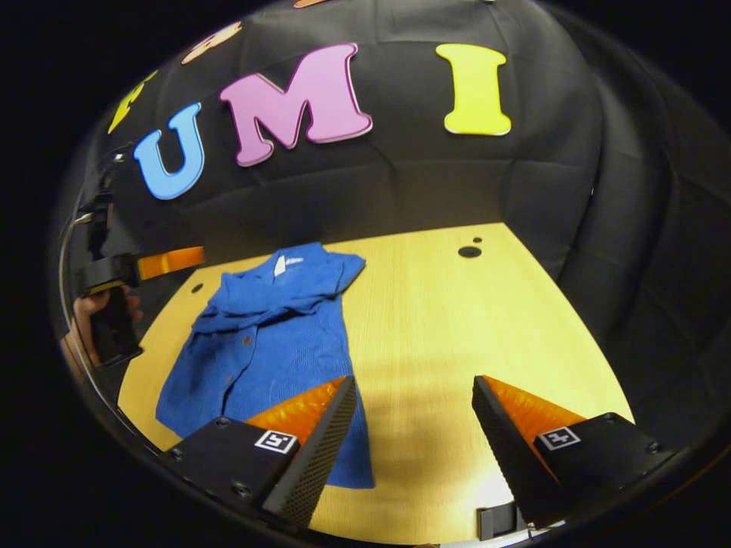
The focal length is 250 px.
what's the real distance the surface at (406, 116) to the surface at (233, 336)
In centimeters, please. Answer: 63.1 cm
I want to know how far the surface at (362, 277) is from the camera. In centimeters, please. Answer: 51.6 cm
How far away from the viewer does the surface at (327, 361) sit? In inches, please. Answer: 13.1 in
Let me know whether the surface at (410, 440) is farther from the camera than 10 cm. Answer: yes
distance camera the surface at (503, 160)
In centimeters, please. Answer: 45.8 cm
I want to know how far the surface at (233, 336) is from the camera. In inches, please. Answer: 16.8 in
